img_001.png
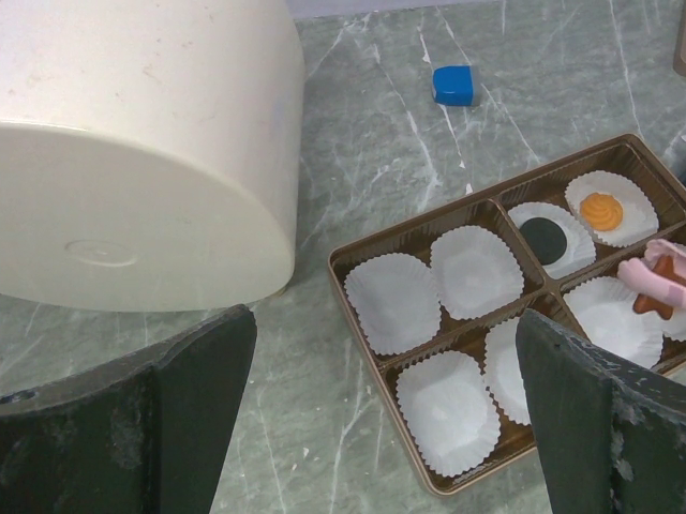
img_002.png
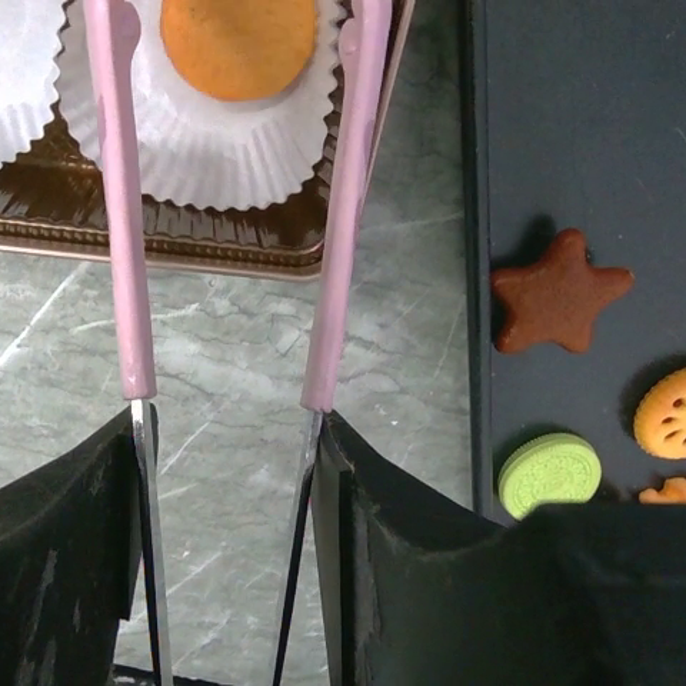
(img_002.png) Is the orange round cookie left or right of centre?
left

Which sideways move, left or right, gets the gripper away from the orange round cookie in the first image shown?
left

